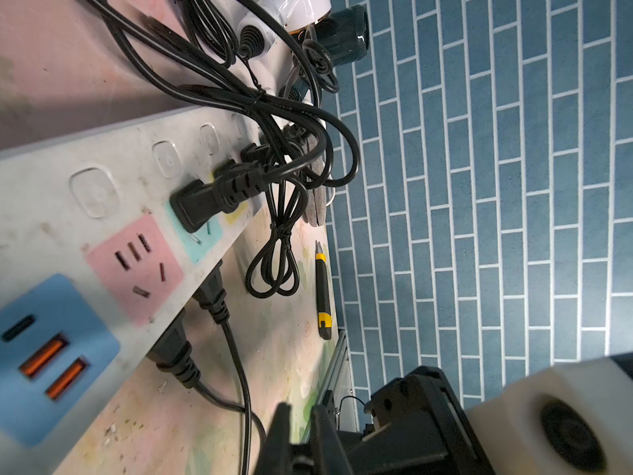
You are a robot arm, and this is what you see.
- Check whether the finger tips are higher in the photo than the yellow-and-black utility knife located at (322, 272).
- No.
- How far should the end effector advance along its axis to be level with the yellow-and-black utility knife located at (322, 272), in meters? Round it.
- Ignoring sideways offset, the yellow-and-black utility knife located at (322, 272) is ahead of the fingertips along the approach axis by 0.34 m.
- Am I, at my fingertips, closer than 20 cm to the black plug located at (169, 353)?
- Yes
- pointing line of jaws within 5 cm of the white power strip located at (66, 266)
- No
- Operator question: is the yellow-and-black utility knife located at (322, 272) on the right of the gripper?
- Yes
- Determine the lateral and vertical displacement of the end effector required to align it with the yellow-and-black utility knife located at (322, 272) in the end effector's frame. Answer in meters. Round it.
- The sideways and vertical offset from the gripper's axis to the yellow-and-black utility knife located at (322, 272) is 0.04 m right and 0.15 m down.
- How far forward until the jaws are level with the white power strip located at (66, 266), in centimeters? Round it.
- To be level with the white power strip located at (66, 266), the gripper must still advance 1 cm.
